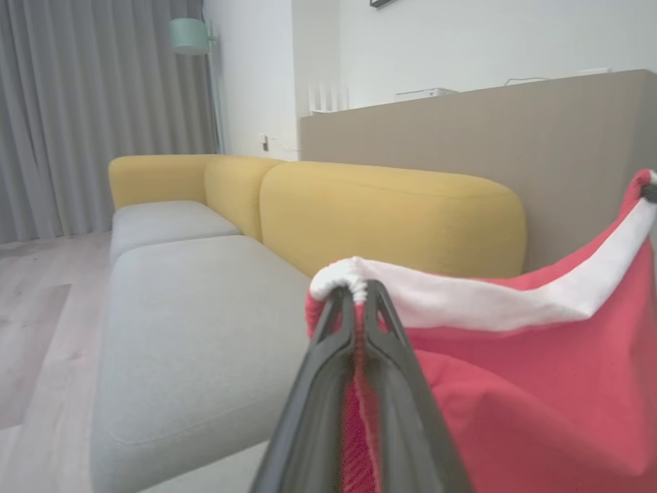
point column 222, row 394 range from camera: 562 millimeters
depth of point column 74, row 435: 919 millimeters
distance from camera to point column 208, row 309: 817 millimeters
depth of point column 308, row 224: 1147 millimeters
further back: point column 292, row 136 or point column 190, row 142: point column 190, row 142
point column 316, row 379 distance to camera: 67 millimeters
